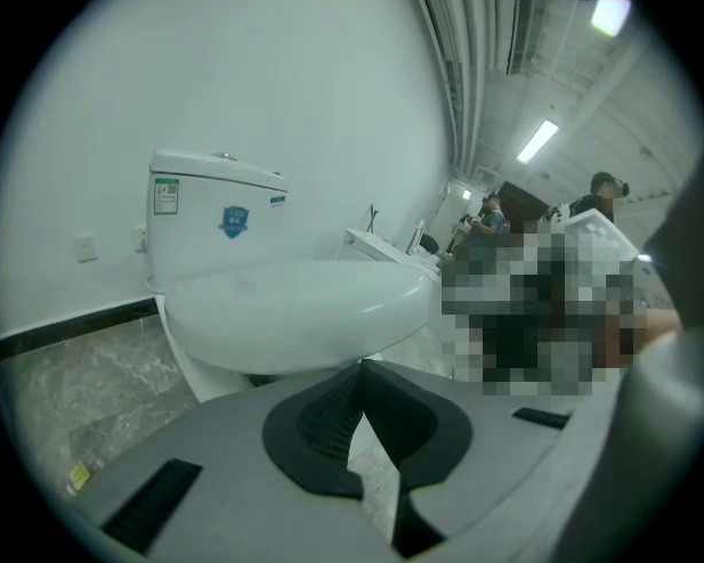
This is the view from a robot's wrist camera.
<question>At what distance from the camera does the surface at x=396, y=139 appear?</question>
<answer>1.26 m</answer>
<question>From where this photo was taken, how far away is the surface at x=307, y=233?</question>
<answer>1.12 m</answer>
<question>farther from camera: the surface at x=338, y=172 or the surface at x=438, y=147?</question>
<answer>the surface at x=438, y=147</answer>
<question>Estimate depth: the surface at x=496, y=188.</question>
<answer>3.06 m</answer>
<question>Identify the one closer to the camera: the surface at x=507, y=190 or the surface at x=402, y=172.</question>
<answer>the surface at x=402, y=172</answer>
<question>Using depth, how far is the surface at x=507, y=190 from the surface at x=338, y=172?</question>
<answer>4.32 m</answer>
